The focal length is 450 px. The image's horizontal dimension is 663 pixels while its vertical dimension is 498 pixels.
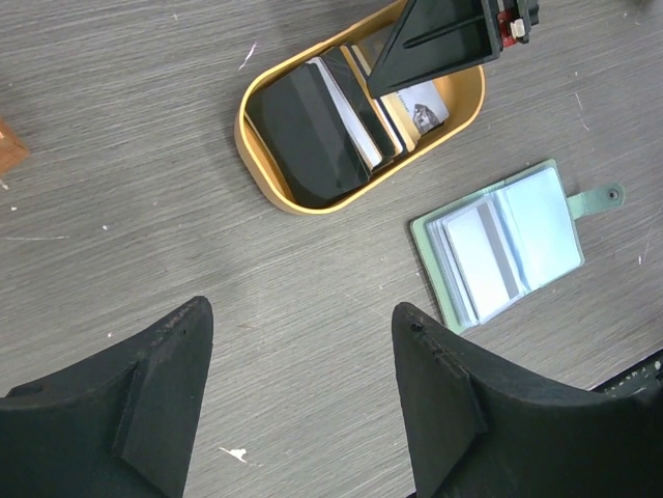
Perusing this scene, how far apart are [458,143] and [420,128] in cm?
6.4

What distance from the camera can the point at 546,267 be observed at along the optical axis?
404 mm

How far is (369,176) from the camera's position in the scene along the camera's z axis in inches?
12.67

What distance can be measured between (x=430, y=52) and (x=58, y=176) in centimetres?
24.9

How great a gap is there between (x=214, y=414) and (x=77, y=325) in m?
0.114

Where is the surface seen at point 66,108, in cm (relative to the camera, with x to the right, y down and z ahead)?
(-17.5, -9.3, 28.5)

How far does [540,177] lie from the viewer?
15.80 inches

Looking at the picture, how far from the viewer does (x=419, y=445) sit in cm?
11.1

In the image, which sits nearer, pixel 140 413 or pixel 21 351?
pixel 140 413

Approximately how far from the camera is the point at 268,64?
0.331 m

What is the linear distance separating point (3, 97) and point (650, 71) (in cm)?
56.5

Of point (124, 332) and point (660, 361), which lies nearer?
point (124, 332)

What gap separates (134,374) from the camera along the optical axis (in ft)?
0.264

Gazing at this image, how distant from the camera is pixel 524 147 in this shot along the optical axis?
41.0 centimetres

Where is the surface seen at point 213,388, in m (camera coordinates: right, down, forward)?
(-0.086, 0.101, 0.320)

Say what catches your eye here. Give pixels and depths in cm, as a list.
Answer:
- grey-white striped card [481,250]: 37.6 cm
- tray [239,125]: 29.4 cm

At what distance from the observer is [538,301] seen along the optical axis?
418 millimetres

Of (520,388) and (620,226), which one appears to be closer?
(520,388)
